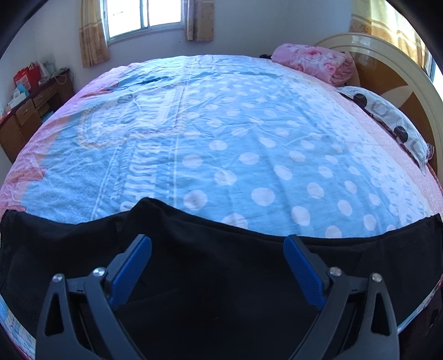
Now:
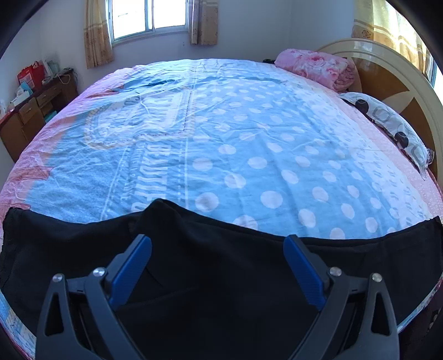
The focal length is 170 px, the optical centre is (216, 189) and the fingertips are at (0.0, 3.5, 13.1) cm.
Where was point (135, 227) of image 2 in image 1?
[121, 227]
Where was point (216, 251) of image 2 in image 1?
[203, 251]
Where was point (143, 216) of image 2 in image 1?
[129, 215]
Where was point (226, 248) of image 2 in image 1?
[213, 248]
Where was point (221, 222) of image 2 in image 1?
[210, 221]
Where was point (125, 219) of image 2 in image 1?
[112, 218]
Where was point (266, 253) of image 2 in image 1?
[256, 253]
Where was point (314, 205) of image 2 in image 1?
[308, 202]
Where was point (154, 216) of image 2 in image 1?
[139, 215]
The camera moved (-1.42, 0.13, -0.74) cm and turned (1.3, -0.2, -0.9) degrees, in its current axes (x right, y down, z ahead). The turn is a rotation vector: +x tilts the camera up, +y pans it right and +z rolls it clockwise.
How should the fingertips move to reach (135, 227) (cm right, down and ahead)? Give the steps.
Same point in image 1: (121, 227)
Lens distortion: too large to triangulate
Estimated depth: about 17.2 cm
Right of the camera: about -9.1 cm
Down from the camera: about 4.3 cm
Offset = (right, down, depth) - fingertips = (-9.1, 4.3, 17.2) - (0.0, 3.5, 13.1) = (-9.1, 0.8, 4.1) cm
If I closed now, would that point be between the fingertips? no
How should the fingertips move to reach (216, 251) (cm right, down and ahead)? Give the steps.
Same point in image 1: (203, 251)
Lens distortion: small
Corrected for the turn = (203, 251) rotated by (-1.3, 0.2, 0.9) degrees = (202, 255)
Shift in x = 202 - 216 = -14 px
Pixels from centre = 202 - 216 = -14 px
Depth = (focal length * move right - pixels from centre * move ahead) / shift = (170 * (-1.42) - (-14) * (-0.74)) / (-14) = (-241.4 - 10.36) / (-14) = -251.76 / (-14) = 18.0 cm
Right of the camera: about 0.0 cm
Down from the camera: about 6.9 cm
Offset = (right, down, depth) - fingertips = (0.0, 6.9, 18.0) - (0.0, 3.5, 13.1) = (0.0, 3.4, 4.9) cm
If I closed now, would that point be between the fingertips? no
